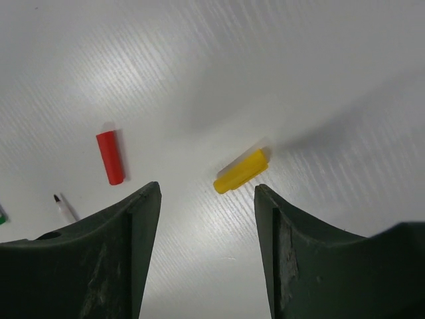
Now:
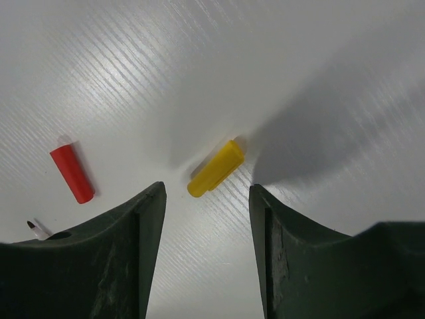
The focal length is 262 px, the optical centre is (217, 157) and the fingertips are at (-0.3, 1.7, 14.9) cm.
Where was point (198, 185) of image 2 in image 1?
[223, 184]
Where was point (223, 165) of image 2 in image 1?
[248, 170]
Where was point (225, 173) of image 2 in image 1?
[248, 177]
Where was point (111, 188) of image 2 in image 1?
[140, 175]
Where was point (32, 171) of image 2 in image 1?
[70, 150]
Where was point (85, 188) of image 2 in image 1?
[118, 171]
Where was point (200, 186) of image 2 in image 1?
[224, 184]
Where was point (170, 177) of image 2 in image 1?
[198, 173]
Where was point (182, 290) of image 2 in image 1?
[185, 279]
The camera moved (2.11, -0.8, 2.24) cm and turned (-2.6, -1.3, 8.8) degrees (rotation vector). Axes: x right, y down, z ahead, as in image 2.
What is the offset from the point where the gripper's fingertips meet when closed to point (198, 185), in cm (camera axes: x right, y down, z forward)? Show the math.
Match in image 1: (223, 184)
Lens distortion: small
Without the rotation = (223, 184) rotated by (2.6, 1.3, -8.8) degrees = (232, 170)
Parallax in x = 232 − 198 = 34 px
Pixels from centre = 232 − 217 = 15 px
Depth = (focal length × move right − pixels from centre × move ahead) ÷ parallax = (262 × 2.11 − 15 × 2.24) ÷ 34 = (552.82 − 33.6) ÷ 34 = 519.22 ÷ 34 = 15.3 cm
Right of the camera = (x − centre x) × depth ÷ focal length = (198 − 217) × 15.3 ÷ 262 = -1.1 cm
Down from the camera = (y − centre y) × depth ÷ focal length = (185 − 157) × 15.3 ÷ 262 = 1.6 cm
From the fingertips = (right, down, depth) − fingertips = (-1.1, 1.6, 15.3) − (-0.3, 1.7, 14.9) = (-0.8, -0.1, 0.4) cm
Between the fingers? yes
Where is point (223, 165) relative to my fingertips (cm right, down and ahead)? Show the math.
Match in image 1: (248, 170)
Lens distortion: small
Without the rotation = (248, 170) rotated by (2.6, 1.3, -8.8) degrees = (255, 153)
Parallax in x = 255 − 223 = 32 px
Pixels from centre = 255 − 217 = 38 px
Depth = (focal length × move right − pixels from centre × move ahead) ÷ parallax = (262 × 2.11 − 38 × 2.24) ÷ 32 = (552.82 − 85.12) ÷ 32 = 467.7 ÷ 32 = 14.6 cm
Right of the camera = (x − centre x) × depth ÷ focal length = (223 − 217) × 14.6 ÷ 262 = 0.3 cm
Down from the camera = (y − centre y) × depth ÷ focal length = (165 − 157) × 14.6 ÷ 262 = 0.4 cm
From the fingertips = (right, down, depth) − fingertips = (0.3, 0.4, 14.6) − (-0.3, 1.7, 14.9) = (0.6, -1.3, -0.3) cm
Between the fingers? maybe
